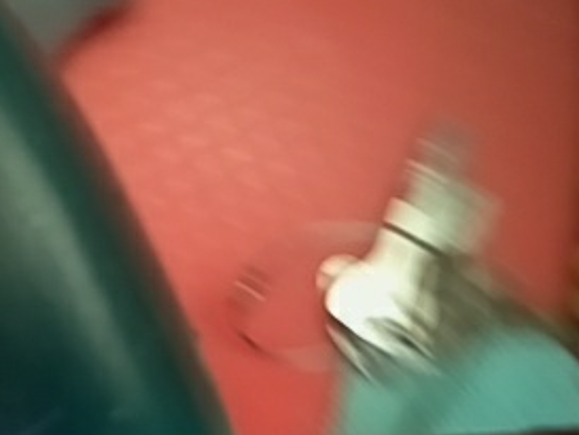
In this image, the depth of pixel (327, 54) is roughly 197 mm.
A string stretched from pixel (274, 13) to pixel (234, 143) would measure 36 mm.
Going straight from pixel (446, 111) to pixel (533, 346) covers 66 mm.
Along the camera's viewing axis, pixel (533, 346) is 195 mm out.
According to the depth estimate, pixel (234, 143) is 189 mm from the camera.
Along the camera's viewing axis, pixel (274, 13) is 195 mm out.
